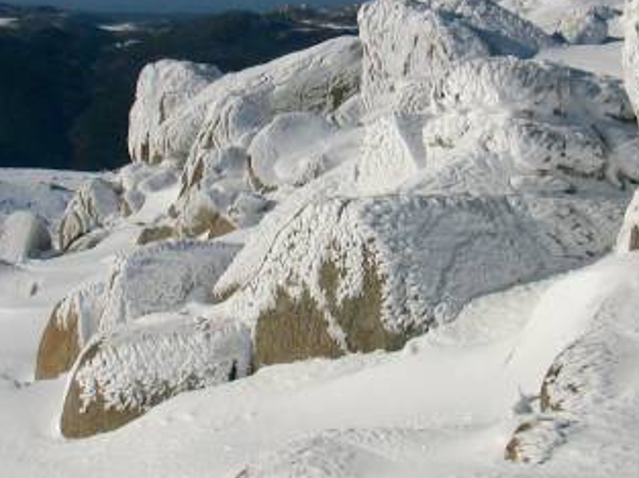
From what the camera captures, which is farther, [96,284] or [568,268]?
[96,284]

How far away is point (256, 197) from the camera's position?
21998mm

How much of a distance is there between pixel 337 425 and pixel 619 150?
6.85 m

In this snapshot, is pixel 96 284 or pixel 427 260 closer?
pixel 427 260

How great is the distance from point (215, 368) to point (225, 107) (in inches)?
646

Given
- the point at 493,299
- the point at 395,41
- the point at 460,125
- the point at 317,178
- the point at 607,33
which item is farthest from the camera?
the point at 607,33

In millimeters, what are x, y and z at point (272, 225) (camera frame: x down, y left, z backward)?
(-224, 782, -16770)

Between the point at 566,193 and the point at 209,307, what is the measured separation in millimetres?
5652

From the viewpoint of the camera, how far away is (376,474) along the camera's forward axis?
8828 mm

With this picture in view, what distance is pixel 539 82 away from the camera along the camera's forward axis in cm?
1611

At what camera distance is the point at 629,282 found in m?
10.4

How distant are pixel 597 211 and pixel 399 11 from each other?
44.1ft

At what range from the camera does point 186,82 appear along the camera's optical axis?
3399 centimetres

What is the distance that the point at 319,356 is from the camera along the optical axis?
13.1 m

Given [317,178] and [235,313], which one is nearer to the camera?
[235,313]

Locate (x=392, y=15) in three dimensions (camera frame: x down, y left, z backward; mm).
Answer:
(-5885, -1931, -26449)

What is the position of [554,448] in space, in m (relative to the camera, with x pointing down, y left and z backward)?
(1.62, -1.82, -7.96)

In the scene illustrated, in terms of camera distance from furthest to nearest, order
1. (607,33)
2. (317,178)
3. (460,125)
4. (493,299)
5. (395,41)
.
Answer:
1. (607,33)
2. (395,41)
3. (317,178)
4. (460,125)
5. (493,299)

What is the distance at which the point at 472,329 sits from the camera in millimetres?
12404

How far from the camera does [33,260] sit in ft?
93.1

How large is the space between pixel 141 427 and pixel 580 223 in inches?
257

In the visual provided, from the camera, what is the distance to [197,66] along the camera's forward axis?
35064 mm

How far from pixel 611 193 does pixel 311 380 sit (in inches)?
216
